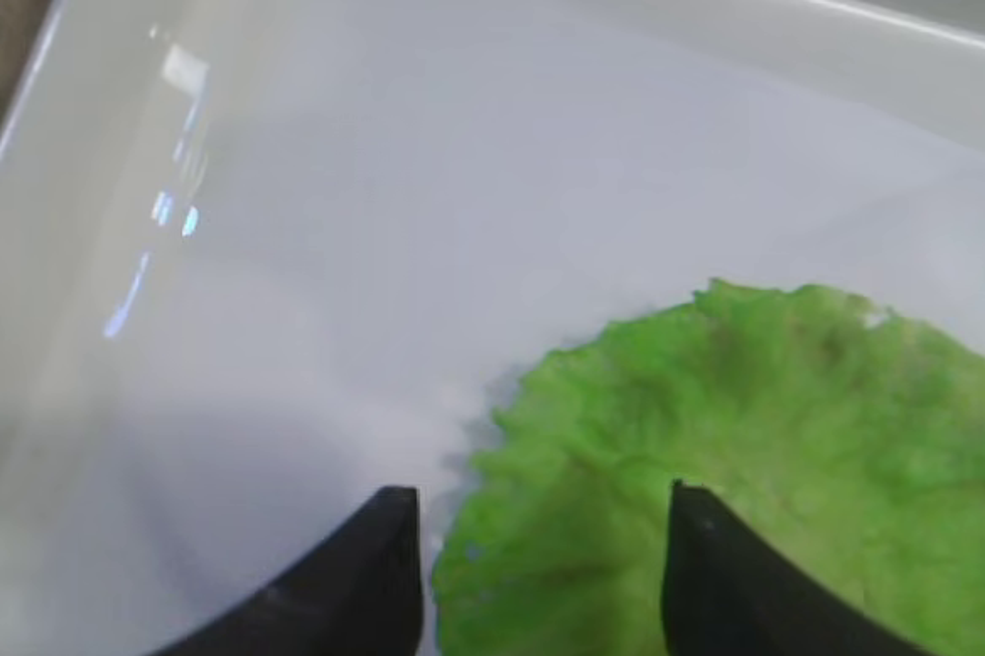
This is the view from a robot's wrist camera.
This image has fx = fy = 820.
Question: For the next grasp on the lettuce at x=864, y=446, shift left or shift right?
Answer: Right!

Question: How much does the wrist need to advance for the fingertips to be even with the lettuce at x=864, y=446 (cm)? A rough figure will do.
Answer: Around 3 cm to go.

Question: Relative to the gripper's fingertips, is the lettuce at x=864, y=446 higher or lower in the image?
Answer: In the image, the lettuce at x=864, y=446 appears higher than the gripper's fingertips.

